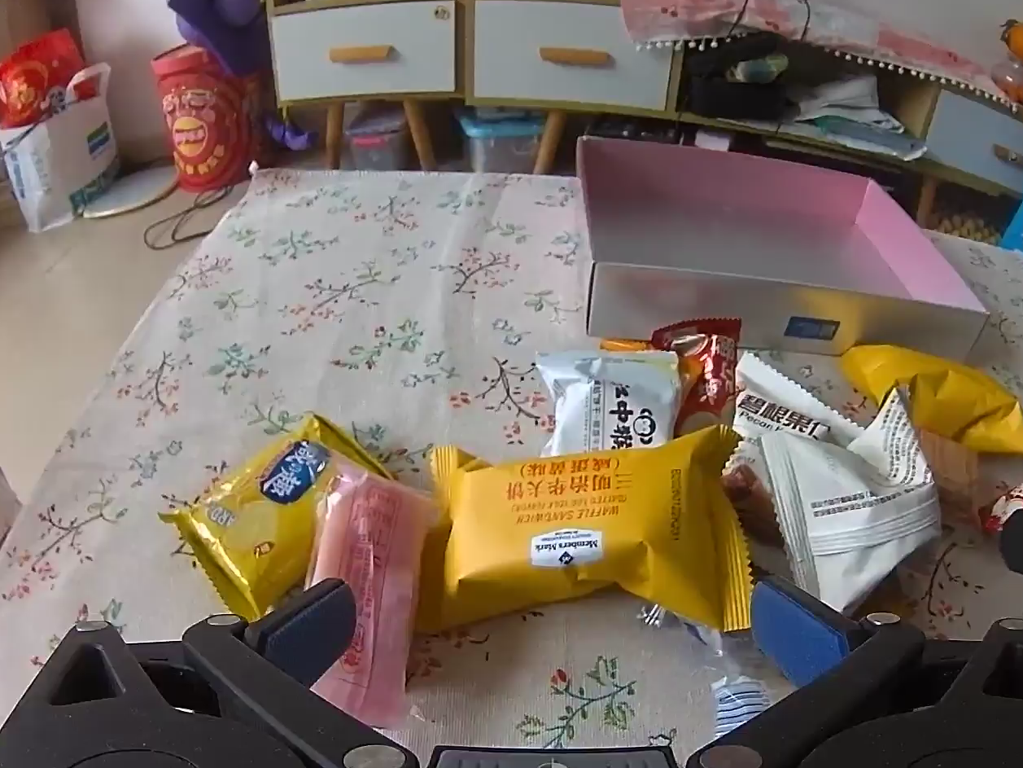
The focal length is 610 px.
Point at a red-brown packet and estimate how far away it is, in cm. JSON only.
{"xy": [705, 371], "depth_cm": 27.2}
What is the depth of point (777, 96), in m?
0.973
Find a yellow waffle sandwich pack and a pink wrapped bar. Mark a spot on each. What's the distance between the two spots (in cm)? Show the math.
Yellow waffle sandwich pack: pixel (595, 534), depth ≈ 18.9 cm
Pink wrapped bar: pixel (371, 575), depth ≈ 19.1 cm
Offset in the image plane ≈ 7.5 cm
Depth offset = 19.1 - 18.9 = 0.2 cm
Total distance = sqrt(offset in the image plane^2 + depth offset^2) = sqrt(7.5^2 + 0.2^2) = 7.5 cm
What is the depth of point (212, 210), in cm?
109.7
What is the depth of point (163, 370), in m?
0.298
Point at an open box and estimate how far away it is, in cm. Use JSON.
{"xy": [782, 318], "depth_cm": 30.9}
